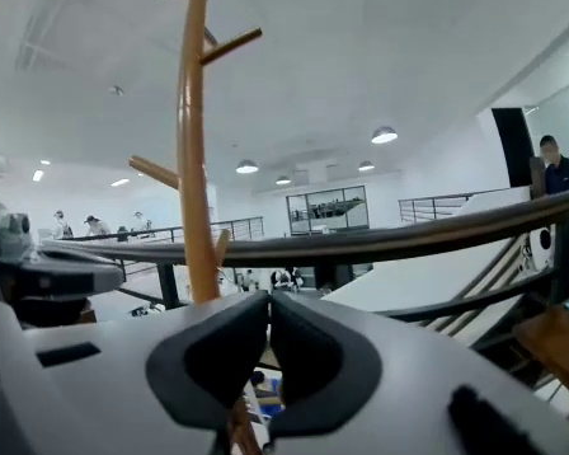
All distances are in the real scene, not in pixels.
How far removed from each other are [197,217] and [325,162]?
673.2 cm

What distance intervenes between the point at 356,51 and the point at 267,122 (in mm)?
2513

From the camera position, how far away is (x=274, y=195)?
737.2 centimetres

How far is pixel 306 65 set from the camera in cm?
254.7

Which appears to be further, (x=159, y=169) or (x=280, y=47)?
(x=280, y=47)

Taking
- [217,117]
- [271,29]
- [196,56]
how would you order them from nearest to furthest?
[196,56]
[271,29]
[217,117]

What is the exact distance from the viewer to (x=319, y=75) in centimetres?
278.8

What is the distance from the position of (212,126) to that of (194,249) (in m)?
4.683

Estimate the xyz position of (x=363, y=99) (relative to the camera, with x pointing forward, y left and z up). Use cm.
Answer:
(343.3, -177.3, 267.4)

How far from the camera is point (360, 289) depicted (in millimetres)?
1987

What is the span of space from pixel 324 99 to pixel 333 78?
61.7 cm

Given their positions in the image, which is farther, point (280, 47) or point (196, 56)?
point (280, 47)

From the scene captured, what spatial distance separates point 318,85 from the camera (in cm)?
305.1

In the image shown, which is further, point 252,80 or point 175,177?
point 252,80

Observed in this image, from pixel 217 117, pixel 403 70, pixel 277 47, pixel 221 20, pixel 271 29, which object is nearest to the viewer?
pixel 221 20

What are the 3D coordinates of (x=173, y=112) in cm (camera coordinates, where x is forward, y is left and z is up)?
(287.5, 211.3, 214.5)

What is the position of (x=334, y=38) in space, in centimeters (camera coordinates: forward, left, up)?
(201.2, -82.5, 275.6)

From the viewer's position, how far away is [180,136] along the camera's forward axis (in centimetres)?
18.1

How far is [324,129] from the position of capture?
4.587m

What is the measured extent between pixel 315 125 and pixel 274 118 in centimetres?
108.3

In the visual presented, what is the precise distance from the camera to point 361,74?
272.7cm

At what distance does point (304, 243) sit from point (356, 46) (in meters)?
3.434

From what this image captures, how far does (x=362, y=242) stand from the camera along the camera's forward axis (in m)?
0.457
